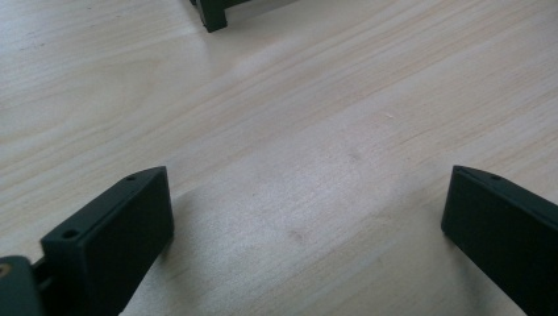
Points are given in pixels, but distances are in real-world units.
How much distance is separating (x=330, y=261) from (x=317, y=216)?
20mm

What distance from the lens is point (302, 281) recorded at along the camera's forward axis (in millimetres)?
117

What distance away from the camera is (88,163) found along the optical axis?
0.138m

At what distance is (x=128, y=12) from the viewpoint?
183 millimetres

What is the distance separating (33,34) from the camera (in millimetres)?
174

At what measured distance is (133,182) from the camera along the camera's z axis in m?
0.082

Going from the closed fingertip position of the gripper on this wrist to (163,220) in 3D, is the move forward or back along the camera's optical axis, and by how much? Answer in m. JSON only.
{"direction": "back", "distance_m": 0.023}

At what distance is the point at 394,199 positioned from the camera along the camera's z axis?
0.431 feet

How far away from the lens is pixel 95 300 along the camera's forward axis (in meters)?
0.061

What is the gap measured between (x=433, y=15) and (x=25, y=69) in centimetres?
25.0

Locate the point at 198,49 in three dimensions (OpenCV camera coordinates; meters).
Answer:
(-0.048, -0.065, 0.169)

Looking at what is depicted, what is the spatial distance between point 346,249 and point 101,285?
0.299 feet

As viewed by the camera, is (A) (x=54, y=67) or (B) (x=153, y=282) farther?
(A) (x=54, y=67)

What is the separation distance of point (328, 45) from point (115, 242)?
0.152 m

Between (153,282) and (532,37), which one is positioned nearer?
(153,282)

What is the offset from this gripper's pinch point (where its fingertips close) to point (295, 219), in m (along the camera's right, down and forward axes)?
(-0.002, 0.020, 0.014)

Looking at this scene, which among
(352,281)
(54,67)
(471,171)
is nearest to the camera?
(471,171)

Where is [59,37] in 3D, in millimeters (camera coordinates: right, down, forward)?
(-134, -74, 173)

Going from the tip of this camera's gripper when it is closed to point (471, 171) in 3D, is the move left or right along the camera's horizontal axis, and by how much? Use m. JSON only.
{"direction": "right", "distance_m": 0.049}

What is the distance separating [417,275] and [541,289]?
0.054m

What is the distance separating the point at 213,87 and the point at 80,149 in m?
0.073

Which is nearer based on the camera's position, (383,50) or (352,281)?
(352,281)

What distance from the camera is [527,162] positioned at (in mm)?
139

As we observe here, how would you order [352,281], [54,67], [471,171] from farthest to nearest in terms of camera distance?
[54,67]
[352,281]
[471,171]

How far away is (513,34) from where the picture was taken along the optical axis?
0.177 meters

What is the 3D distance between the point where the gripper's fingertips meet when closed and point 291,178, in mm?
23

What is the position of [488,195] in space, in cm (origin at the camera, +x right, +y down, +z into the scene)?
(5.8, 1.0, 7.8)
